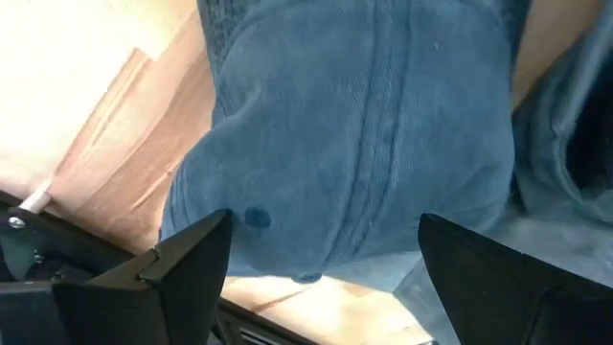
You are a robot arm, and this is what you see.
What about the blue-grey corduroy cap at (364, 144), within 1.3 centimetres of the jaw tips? No
